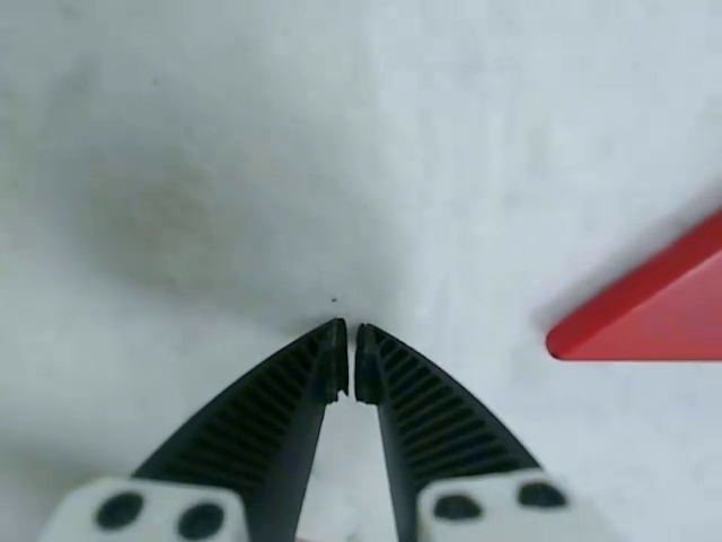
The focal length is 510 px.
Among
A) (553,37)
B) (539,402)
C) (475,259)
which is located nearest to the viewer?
(553,37)

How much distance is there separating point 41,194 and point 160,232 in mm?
26

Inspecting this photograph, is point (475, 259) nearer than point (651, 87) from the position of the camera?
No

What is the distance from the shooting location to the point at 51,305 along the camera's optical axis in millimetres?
126

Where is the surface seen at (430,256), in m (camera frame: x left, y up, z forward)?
(-0.013, 0.003, 0.113)

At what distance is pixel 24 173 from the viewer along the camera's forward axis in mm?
107

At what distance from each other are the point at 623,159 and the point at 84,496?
106 mm

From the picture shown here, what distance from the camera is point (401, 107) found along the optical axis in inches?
3.76

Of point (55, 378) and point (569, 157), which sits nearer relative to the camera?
point (569, 157)

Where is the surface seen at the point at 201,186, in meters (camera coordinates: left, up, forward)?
(0.036, 0.017, 0.105)

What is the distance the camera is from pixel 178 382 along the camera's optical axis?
5.38 inches

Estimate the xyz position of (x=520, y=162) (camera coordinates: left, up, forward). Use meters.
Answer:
(-0.028, 0.021, 0.098)

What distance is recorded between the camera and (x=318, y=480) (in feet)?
0.535

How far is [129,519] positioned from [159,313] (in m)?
0.062

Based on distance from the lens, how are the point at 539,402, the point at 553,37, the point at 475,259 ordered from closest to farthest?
the point at 553,37 < the point at 475,259 < the point at 539,402

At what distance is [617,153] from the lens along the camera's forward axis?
0.313 feet

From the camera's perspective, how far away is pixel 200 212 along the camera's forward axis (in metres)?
0.109

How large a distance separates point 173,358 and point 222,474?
0.059m

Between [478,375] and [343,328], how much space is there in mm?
37

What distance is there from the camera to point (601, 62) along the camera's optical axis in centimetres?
8.8

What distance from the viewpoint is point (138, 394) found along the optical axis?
140mm

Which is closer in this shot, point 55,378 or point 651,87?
point 651,87
